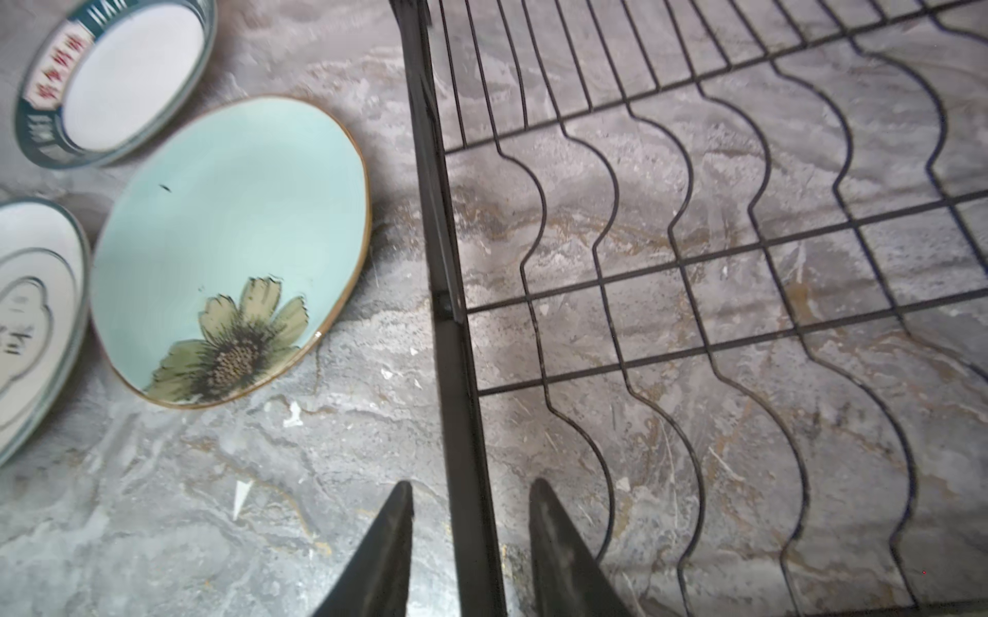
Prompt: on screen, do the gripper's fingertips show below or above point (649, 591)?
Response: above

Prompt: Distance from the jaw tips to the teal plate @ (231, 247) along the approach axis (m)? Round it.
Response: 0.17 m

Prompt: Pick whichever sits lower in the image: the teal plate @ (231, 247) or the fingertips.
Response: the fingertips

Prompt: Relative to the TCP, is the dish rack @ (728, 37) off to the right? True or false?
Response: true

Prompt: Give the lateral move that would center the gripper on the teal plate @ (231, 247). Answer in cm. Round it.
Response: left 16 cm

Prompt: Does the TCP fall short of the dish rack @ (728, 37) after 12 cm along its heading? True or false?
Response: true

